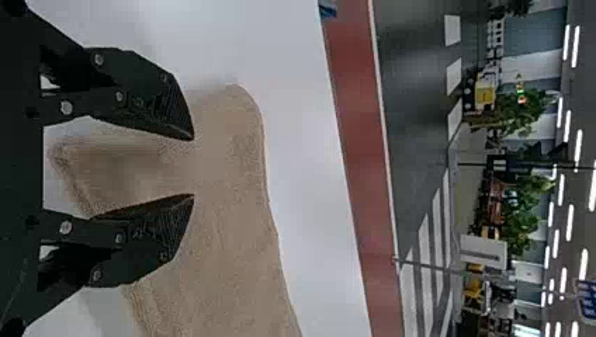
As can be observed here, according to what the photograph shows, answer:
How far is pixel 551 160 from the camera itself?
5324 mm

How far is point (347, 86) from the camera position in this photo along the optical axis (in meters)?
2.40

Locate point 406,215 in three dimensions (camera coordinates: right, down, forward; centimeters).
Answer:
(139.5, 62.0, 389.8)

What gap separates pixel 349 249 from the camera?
581 mm

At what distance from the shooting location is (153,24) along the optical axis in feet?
0.86

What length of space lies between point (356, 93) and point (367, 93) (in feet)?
0.79

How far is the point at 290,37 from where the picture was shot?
0.41 metres

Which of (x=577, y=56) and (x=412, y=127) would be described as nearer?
(x=412, y=127)

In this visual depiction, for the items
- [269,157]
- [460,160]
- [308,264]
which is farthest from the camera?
[460,160]

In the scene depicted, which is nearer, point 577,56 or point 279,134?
point 279,134

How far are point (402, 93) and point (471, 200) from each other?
7.03 metres

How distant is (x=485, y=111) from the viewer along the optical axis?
307.50 inches

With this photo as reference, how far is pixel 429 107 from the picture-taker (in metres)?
4.79

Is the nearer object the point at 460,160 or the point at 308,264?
the point at 308,264

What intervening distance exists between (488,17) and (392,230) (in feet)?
41.89

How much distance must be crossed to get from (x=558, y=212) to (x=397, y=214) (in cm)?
1028.8

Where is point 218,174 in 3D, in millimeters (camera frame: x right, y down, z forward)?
(-85, 8, 326)

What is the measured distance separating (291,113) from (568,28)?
1438.2cm

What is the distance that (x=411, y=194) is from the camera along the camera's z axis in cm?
404.5

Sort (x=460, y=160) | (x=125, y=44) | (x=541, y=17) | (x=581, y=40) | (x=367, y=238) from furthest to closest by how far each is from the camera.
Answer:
(x=541, y=17), (x=581, y=40), (x=460, y=160), (x=367, y=238), (x=125, y=44)

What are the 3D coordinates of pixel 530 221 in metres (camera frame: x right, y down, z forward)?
(7.508, 1.743, 9.732)

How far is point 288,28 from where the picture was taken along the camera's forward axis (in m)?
0.41

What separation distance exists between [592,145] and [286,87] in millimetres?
9859
